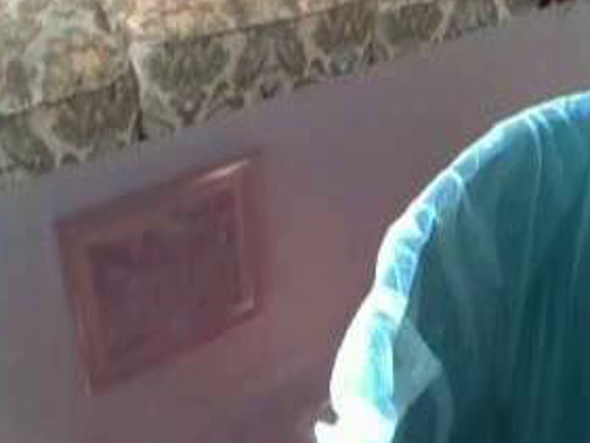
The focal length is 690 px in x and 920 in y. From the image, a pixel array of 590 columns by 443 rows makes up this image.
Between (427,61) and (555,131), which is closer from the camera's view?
(555,131)

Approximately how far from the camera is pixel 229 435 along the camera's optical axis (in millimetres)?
633

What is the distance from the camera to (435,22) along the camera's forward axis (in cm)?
162.4

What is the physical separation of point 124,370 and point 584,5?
3.579ft

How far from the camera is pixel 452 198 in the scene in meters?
0.269

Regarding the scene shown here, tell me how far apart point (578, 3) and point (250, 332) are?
973 millimetres

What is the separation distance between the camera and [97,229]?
2.807 feet

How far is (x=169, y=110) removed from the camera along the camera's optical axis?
138.5cm

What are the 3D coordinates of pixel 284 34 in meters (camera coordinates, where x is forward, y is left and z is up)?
(1.456, 0.020, 0.297)

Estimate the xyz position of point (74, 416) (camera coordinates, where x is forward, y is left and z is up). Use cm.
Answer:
(65.2, 20.8, -13.9)

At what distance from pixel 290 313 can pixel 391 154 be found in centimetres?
30.1

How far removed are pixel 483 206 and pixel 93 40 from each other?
119.6 centimetres

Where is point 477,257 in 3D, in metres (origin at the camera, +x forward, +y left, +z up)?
(0.287, -0.078, -0.011)

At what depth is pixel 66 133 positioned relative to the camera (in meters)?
1.308

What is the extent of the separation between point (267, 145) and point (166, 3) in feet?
1.803

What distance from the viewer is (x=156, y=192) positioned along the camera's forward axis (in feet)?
2.993

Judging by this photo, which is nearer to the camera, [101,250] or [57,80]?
[101,250]

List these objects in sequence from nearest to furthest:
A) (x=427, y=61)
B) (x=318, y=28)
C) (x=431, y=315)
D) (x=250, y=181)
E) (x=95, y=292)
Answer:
(x=431, y=315) → (x=95, y=292) → (x=250, y=181) → (x=427, y=61) → (x=318, y=28)

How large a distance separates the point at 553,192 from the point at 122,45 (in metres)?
1.178

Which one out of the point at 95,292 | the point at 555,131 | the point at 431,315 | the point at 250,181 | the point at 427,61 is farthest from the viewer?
the point at 427,61

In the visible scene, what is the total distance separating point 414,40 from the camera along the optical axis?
5.264ft

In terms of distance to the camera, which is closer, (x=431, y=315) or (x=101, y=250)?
(x=431, y=315)

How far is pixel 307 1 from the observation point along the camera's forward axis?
1480 millimetres
